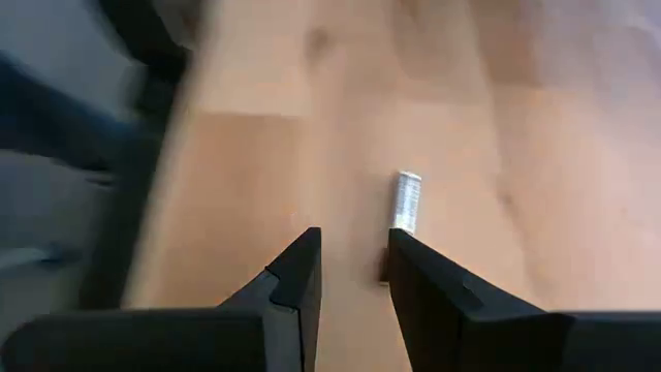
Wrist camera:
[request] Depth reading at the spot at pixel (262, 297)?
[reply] ~6.3 centimeters
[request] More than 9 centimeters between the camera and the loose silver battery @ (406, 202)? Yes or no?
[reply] yes
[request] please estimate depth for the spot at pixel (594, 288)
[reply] ~12.0 centimeters
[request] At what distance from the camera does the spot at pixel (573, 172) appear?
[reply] ~14.1 centimeters
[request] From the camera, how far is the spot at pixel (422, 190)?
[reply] ~13.3 centimeters
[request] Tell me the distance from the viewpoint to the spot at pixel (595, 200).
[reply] ~13.6 centimeters
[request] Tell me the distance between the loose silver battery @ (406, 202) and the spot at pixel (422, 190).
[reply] ~0.9 centimeters
